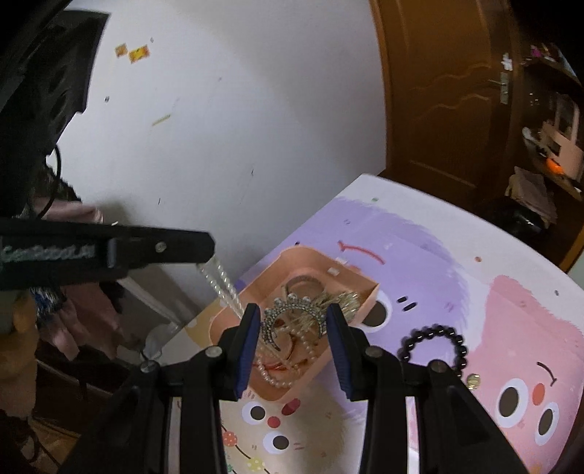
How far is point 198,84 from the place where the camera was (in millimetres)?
512

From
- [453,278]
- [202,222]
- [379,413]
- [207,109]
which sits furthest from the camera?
[202,222]

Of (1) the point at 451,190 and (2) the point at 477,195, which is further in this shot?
(1) the point at 451,190

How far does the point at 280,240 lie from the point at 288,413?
967mm

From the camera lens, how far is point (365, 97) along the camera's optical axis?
3.376 feet

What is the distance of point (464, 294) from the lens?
24.2cm

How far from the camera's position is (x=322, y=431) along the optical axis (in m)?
0.178

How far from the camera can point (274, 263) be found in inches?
11.38

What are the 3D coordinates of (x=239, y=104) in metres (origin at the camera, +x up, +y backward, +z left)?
(0.517, -0.644, 0.187)

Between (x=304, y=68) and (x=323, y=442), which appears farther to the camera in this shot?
(x=304, y=68)

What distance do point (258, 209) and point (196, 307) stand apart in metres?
0.528

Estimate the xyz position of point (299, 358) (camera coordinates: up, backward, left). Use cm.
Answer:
(-12.5, -24.1, -0.8)

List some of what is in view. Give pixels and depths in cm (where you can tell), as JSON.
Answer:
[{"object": "pearl strand", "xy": [273, 379]}, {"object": "peach jewelry tray", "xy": [367, 292]}, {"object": "colourful cartoon table mat", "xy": [419, 255], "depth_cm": 30.4}, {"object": "small gold charm", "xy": [473, 381]}, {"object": "black bead bracelet", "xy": [434, 346]}, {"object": "rhinestone tiara", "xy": [294, 302], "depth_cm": 13.4}]

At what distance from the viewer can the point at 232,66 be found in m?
0.544

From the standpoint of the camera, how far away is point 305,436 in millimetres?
177

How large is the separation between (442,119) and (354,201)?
1198mm

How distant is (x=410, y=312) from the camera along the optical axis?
0.251m

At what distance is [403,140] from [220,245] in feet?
4.502
